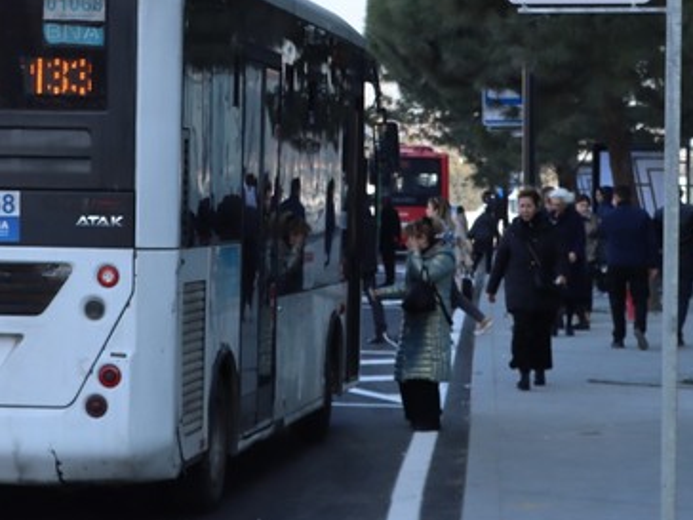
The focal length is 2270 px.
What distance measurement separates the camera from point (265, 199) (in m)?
12.8

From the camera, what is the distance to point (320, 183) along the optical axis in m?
14.8

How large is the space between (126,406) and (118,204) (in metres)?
0.93

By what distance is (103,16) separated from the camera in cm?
1047

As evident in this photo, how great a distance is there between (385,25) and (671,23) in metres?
36.9

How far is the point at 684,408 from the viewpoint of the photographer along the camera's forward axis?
684 inches

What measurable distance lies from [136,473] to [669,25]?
3.21 meters

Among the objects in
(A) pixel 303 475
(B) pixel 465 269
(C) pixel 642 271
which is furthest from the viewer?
(B) pixel 465 269

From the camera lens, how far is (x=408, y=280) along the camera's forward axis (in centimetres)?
1615

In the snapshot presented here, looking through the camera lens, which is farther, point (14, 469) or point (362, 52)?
point (362, 52)

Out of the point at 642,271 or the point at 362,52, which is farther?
the point at 642,271

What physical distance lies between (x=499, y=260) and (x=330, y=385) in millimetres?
4590

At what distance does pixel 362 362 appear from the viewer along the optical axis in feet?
77.0

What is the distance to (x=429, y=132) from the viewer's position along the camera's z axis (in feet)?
239

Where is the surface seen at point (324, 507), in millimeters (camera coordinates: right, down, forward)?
(-117, 1310, 12084)

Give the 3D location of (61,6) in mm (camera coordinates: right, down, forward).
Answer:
(-1324, -1178, 10507)

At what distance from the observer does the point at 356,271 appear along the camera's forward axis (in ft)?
55.3

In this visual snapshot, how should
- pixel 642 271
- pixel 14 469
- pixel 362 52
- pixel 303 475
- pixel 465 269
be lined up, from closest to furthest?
1. pixel 14 469
2. pixel 303 475
3. pixel 362 52
4. pixel 642 271
5. pixel 465 269

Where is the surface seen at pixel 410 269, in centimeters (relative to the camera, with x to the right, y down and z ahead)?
(45, 7, 1605)

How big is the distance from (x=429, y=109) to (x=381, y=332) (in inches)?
1496

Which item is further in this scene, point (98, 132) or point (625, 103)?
point (625, 103)

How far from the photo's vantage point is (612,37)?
21.3m

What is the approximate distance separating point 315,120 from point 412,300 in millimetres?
2175
